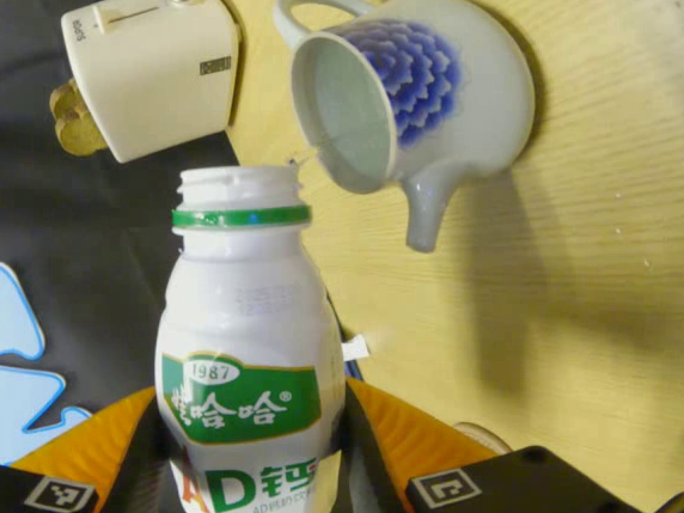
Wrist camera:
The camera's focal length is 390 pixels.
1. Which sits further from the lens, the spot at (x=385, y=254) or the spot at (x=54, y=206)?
The spot at (x=54, y=206) lies farther out.
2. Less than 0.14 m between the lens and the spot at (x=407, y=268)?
No
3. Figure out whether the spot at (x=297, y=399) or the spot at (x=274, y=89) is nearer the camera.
The closer one is the spot at (x=297, y=399).
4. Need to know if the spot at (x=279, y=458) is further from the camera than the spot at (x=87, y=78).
No
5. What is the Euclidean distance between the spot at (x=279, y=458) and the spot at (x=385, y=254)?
Looks like 0.220 m.
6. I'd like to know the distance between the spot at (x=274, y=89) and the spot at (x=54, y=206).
approx 0.384 m
